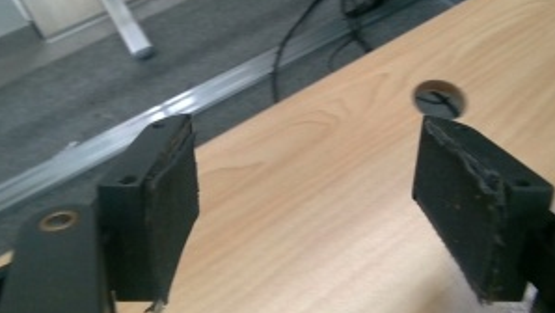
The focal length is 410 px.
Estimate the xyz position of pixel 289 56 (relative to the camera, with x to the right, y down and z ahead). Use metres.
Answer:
(0.038, -0.318, 1.286)

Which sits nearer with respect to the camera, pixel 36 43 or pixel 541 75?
pixel 541 75

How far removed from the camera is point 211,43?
4.377 ft

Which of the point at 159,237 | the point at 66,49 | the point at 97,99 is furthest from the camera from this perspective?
the point at 66,49

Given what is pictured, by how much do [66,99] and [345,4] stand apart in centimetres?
96.9

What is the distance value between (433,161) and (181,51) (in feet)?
4.329

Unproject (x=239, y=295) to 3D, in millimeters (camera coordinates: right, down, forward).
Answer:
(-27, 99, 289)

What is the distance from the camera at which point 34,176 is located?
108.6 centimetres

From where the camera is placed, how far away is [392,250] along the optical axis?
30.0 cm

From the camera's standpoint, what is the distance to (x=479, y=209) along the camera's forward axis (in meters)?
0.078

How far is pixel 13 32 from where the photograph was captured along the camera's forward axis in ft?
4.238

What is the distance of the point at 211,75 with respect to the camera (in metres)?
1.259

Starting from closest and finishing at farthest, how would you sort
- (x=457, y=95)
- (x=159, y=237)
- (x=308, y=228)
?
1. (x=159, y=237)
2. (x=308, y=228)
3. (x=457, y=95)

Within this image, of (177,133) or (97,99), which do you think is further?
(97,99)

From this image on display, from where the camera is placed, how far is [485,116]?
0.361m

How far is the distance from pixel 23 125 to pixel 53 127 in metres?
0.093

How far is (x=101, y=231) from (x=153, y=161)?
0.017 m

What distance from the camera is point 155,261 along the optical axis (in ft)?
0.264

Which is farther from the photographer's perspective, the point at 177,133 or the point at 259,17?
the point at 259,17

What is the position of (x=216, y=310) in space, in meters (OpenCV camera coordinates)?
(-0.042, 0.108, 0.285)

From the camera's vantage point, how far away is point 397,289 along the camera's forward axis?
11.22 inches

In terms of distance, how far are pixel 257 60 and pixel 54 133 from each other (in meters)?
0.635

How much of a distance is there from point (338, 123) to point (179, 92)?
94.3 centimetres
